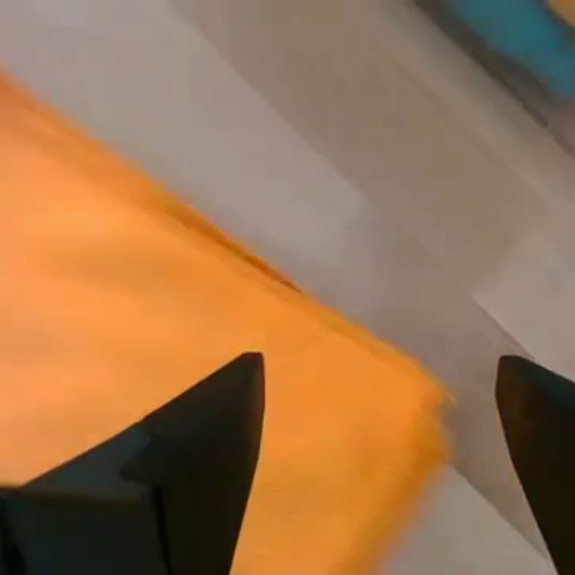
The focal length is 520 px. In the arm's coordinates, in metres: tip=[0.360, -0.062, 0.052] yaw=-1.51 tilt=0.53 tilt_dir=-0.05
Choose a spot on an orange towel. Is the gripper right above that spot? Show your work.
Orange towel: pixel (47, 297)
Going straight down, the gripper lands at: (363, 377)
Offset right in the image ≈ -0.106 m
Offset up in the image ≈ 0.024 m
Image right, in the arm's axes = (cos(yaw), sin(yaw)) = (cos(-1.51), sin(-1.51)) = (0.061, -0.998)
Image up, in the arm's axes = (-sin(yaw), cos(yaw)) = (0.998, 0.061)
Move = offset right × image right + offset up × image up = -0.106 × (0.061, -0.998) + 0.024 × (0.998, 0.061) = (0.017, 0.107) m
New position = tip + move = (0.360, -0.062) + (0.017, 0.107) = (0.377, 0.045) m
Distance to move = √(0.017² + 0.107²) = 0.108 m
Lined up (within 0.02 m)? 0.108 ≥ 0.02, so no
